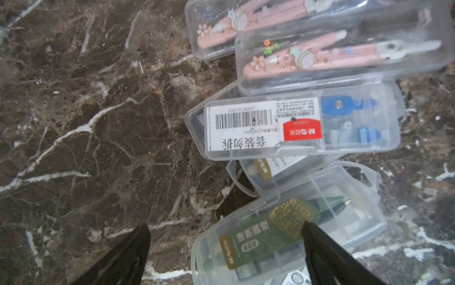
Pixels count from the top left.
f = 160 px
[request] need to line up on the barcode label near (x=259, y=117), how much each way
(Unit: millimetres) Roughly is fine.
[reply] 23 right, 53 up
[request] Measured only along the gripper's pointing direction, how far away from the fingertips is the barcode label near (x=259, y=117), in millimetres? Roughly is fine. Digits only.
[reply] 42
